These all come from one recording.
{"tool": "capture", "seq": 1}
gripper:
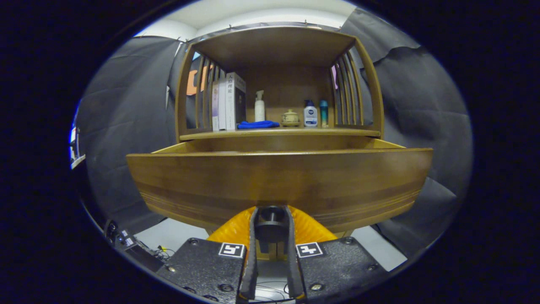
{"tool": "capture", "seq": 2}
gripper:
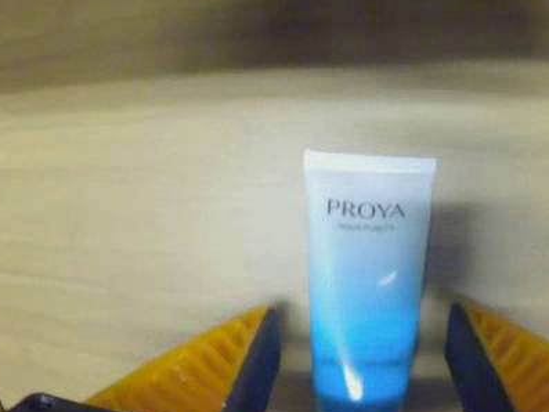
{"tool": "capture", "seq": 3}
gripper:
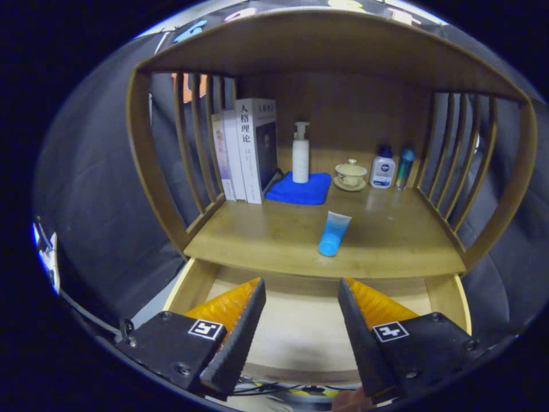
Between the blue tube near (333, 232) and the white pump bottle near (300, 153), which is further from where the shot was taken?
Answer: white pump bottle
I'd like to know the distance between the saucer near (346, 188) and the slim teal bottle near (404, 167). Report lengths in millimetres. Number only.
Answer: 190
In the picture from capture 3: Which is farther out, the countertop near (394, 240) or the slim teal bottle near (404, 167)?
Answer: slim teal bottle
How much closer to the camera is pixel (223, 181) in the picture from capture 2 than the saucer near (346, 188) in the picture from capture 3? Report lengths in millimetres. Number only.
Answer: 256
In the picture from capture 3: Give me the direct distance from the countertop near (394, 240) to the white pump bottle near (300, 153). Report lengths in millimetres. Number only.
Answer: 322
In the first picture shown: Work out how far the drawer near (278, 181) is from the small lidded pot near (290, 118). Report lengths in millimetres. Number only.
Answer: 456
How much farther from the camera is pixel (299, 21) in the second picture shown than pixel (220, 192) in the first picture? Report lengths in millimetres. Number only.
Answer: 44
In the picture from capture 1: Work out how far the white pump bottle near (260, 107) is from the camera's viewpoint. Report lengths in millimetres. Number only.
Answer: 565
